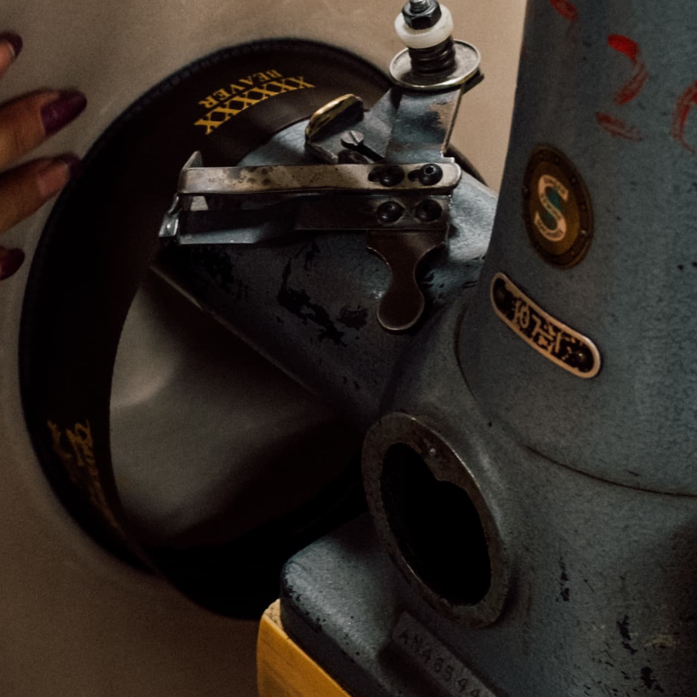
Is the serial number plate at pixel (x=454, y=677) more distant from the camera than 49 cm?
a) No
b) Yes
b
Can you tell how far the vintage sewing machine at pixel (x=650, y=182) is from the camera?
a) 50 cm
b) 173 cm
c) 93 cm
c
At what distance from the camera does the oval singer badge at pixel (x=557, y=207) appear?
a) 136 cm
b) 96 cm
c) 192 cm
b
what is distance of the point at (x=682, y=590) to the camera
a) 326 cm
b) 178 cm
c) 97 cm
c
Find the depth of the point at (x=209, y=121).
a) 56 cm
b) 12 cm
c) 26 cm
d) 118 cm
d
